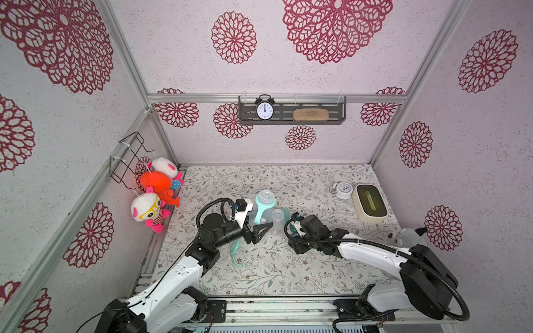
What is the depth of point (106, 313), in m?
0.412
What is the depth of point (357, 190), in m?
1.030
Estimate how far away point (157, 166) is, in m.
0.959
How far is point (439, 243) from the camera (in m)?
0.810
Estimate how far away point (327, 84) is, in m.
0.918
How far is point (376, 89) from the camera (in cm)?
93.5
